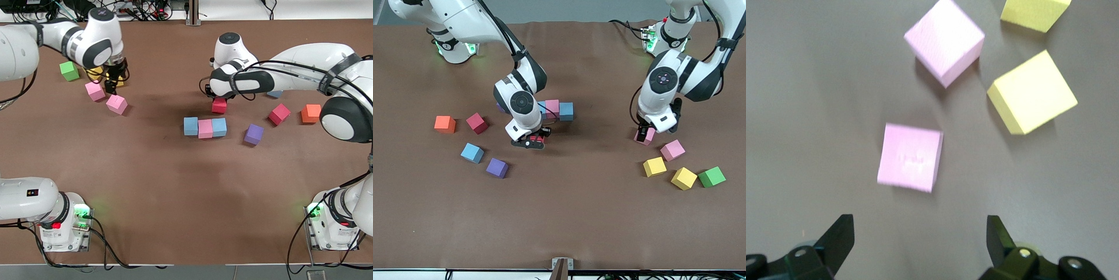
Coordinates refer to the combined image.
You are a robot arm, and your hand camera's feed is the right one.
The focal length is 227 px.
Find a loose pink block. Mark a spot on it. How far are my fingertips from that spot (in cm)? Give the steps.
Where the fingertips would meet: pixel (919, 227), depth ≈ 16.4 cm
Loose pink block: pixel (910, 158), depth ≈ 24.0 cm
Forward = object depth - fingertip depth = 24.0 - 16.4 = 7.6 cm
Right of the fingertips ≈ -1.5 cm
Down from the fingertips ≈ -4.5 cm
Total distance = sqrt(forward^2 + right^2 + down^2) = sqrt(7.6^2 + (-1.5)^2 + (-4.5)^2) = 9.0 cm
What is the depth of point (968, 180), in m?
0.29
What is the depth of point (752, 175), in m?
0.32
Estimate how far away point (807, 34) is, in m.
0.31
